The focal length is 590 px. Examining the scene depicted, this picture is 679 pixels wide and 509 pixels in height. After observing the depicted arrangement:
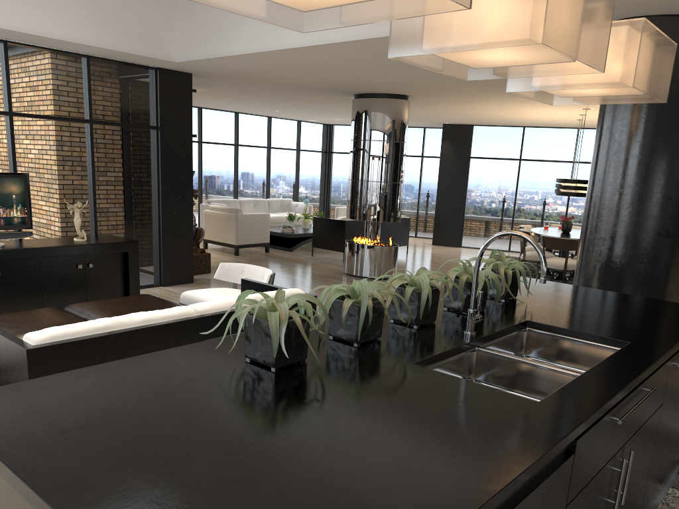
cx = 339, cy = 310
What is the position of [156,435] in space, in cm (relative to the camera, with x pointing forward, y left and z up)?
(131, 41, -28)

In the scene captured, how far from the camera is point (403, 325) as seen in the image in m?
2.35

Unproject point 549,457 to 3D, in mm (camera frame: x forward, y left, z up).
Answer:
(1352, -485, -340)

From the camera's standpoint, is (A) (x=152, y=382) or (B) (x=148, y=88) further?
(B) (x=148, y=88)

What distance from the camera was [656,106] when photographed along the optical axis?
3901 millimetres

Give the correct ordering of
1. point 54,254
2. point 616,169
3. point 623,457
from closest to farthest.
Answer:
1. point 623,457
2. point 616,169
3. point 54,254

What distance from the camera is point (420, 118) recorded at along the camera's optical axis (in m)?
12.3

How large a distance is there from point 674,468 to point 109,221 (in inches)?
253

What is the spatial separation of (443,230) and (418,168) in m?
2.13

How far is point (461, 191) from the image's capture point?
1329 centimetres

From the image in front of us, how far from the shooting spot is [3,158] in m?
6.14

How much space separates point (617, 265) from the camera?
4183 mm

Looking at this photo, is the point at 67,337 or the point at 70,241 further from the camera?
the point at 70,241

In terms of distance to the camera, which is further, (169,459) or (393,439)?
(393,439)

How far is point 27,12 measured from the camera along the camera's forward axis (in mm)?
5466

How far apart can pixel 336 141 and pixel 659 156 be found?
39.7 feet

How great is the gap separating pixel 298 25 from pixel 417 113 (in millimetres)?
10070

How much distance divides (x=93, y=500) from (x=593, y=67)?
197 cm

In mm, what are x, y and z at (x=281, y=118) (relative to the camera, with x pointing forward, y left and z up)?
(13996, 1387, 4599)

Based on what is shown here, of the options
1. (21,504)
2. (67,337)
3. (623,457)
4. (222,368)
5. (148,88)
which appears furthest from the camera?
(148,88)

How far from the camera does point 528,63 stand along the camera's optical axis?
6.92ft

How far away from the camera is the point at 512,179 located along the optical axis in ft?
42.6

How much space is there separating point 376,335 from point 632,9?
307cm
